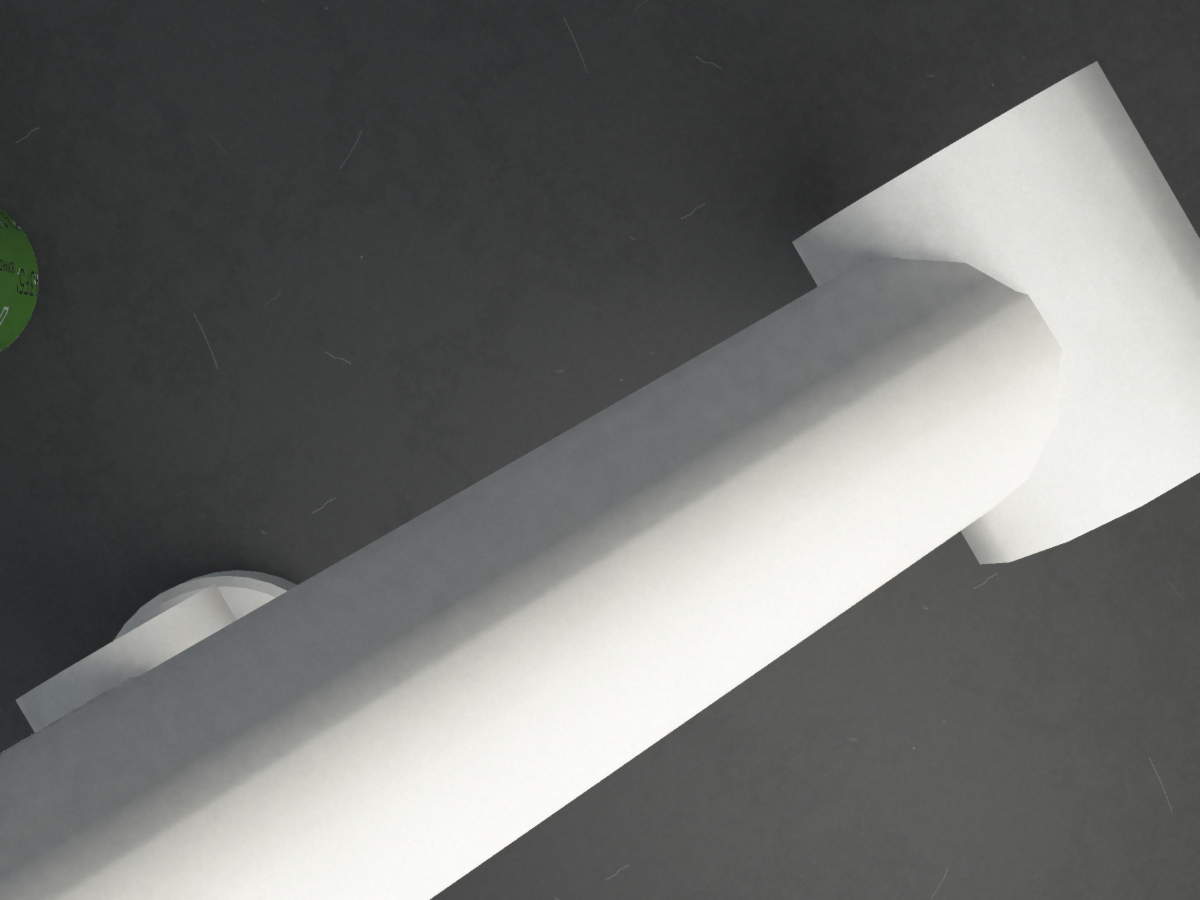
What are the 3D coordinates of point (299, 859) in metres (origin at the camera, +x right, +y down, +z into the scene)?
(-0.051, 0.070, 0.340)

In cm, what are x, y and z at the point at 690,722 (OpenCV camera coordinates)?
(3.9, 11.8, 86.2)

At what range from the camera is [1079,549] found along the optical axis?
2.821 feet

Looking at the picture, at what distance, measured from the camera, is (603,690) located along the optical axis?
1.232 ft

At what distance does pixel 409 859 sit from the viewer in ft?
1.163

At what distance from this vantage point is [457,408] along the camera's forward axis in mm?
858

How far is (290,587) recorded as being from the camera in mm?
841

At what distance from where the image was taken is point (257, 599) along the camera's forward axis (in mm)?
825

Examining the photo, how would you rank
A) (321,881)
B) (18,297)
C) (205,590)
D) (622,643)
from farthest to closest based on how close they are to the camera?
(18,297) > (205,590) > (622,643) > (321,881)

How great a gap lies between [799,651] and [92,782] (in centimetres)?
55.5

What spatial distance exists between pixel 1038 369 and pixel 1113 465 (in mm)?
28

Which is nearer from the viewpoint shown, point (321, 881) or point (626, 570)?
point (321, 881)

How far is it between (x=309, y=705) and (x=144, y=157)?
0.553 metres

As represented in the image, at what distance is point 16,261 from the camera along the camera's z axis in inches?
32.35

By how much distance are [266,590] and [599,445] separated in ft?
1.482

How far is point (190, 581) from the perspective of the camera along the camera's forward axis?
82.9cm

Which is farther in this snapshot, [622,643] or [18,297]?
[18,297]

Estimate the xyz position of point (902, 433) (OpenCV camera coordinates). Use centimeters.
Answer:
(6.3, -0.3, 41.6)

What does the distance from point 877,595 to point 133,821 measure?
565 millimetres

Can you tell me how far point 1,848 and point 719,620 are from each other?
14.1 centimetres

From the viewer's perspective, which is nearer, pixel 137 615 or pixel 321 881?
pixel 321 881

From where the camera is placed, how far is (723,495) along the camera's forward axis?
1.291ft

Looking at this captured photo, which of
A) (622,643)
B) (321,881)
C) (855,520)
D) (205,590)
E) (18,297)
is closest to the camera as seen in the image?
(321,881)
